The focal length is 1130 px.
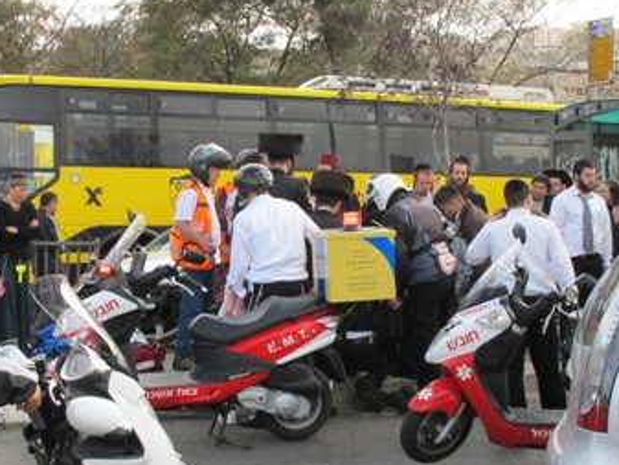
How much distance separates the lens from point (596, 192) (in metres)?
11.3

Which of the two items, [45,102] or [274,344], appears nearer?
[274,344]

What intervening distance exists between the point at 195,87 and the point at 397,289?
1103 centimetres

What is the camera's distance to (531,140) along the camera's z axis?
72.9 feet

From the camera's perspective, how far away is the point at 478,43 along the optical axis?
18.8 m

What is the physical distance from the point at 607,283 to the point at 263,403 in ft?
10.6

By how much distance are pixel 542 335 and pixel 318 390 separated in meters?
1.61

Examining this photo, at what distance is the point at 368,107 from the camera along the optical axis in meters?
20.5

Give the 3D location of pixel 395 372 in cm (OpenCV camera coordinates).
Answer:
(71, 115, 924)

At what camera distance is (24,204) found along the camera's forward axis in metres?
10.5

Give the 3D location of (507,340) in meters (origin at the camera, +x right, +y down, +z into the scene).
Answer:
(1.17, 0.64, 6.62)

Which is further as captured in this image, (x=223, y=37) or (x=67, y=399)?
(x=223, y=37)

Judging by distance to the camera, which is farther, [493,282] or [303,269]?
[303,269]

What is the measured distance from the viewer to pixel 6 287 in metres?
10.4

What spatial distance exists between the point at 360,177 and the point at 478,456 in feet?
43.9

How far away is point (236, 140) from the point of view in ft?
63.6

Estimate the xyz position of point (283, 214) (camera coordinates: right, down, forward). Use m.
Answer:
(-0.19, -0.13, 8.26)

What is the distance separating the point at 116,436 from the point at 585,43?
26.0 meters

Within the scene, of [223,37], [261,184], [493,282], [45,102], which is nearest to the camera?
[493,282]

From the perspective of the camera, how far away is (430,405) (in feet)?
21.3

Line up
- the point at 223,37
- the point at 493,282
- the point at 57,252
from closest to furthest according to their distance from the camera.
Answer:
1. the point at 493,282
2. the point at 57,252
3. the point at 223,37

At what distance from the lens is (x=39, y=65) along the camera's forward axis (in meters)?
33.4

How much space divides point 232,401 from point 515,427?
1983mm
